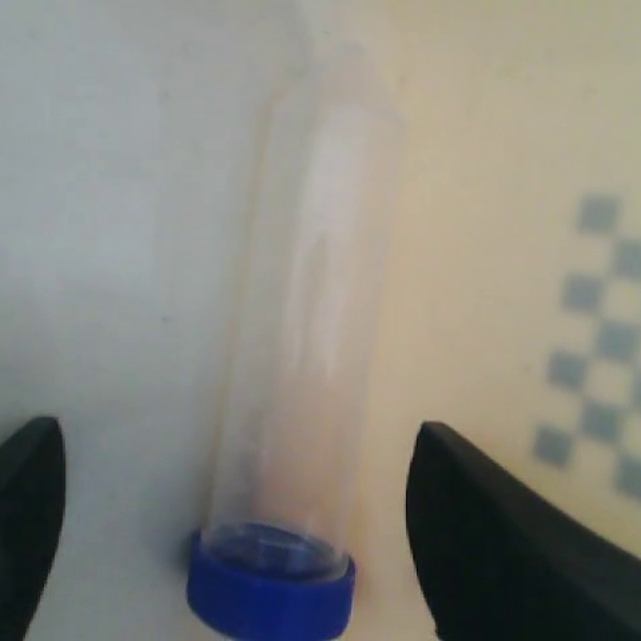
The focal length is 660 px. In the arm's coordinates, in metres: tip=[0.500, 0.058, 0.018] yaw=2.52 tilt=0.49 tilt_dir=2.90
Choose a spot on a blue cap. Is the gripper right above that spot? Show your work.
Blue cap: at (273, 596)
Going straight down, the gripper lands at: (205, 435)
Error right in the image ~ 0.001 m
Error up in the image ~ -0.019 m
Image right, in the arm's axes = (cos(yaw), sin(yaw)) = (cos(2.52), sin(2.52)) = (-0.813, 0.582)
Image up, in the arm's axes = (-sin(yaw), cos(yaw)) = (-0.582, -0.813)
Move = error right * image right + error up * image up = 0.001 * (-0.813, 0.582) + (-0.019) * (-0.582, -0.813) = (0.010, 0.016) m
New position = tip + move = (0.500, 0.058) + (0.010, 0.016) = (0.510, 0.074) m
Length of the move = sqrt(0.010**2 + 0.016**2) = 0.019 m
Lined up (within 0.02 m)? 0.019 < 0.02, so yes
